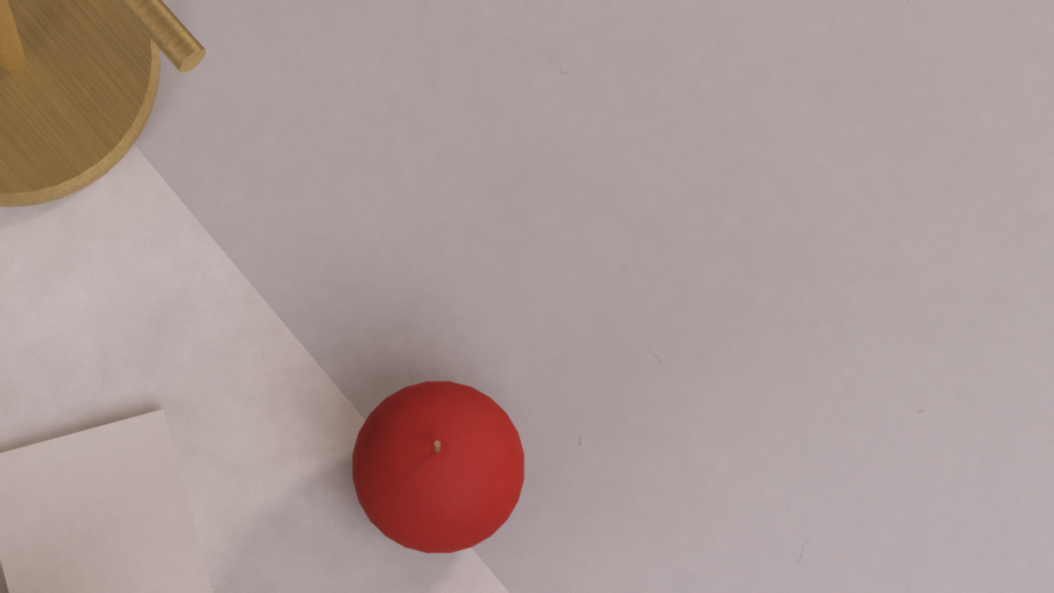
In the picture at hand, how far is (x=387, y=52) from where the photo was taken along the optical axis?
2101 millimetres

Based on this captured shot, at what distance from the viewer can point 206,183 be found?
2085 mm

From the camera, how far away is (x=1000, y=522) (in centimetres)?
204.9

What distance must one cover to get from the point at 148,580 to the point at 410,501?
4.90 inches

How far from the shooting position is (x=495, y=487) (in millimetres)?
1994

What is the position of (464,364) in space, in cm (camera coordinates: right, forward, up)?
(-2.7, 206.5, -2.9)

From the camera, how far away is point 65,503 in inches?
80.31

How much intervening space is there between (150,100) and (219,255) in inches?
2.90

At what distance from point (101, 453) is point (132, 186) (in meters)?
0.121

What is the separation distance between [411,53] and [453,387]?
0.564 ft

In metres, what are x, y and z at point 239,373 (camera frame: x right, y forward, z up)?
(-0.123, 2.063, -0.033)

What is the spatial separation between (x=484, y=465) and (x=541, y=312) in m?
0.105

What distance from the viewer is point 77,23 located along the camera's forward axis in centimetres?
208.8

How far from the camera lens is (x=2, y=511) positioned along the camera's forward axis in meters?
2.039

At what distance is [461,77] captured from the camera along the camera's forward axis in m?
2.098

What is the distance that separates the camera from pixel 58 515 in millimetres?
2038

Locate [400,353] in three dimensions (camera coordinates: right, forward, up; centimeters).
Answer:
(-5.4, 206.6, -2.4)

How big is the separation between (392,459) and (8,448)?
177 millimetres
